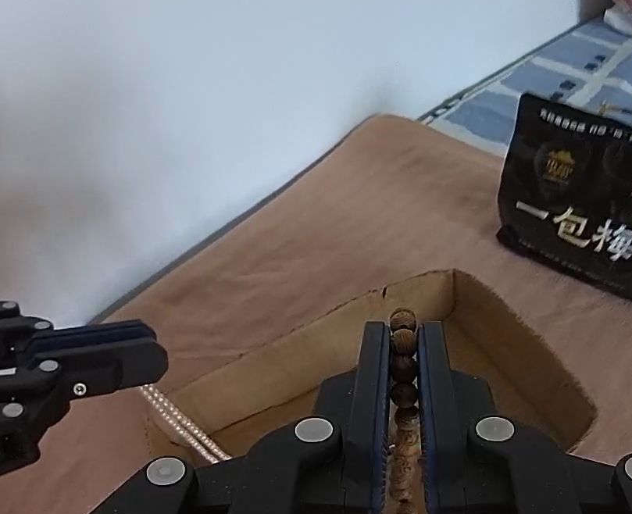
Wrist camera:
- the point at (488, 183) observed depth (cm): 49.1
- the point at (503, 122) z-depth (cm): 60.6
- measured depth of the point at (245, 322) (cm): 42.7
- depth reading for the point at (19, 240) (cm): 38.3
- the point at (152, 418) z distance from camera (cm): 31.4
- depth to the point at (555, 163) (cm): 35.1
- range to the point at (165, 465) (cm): 7.6
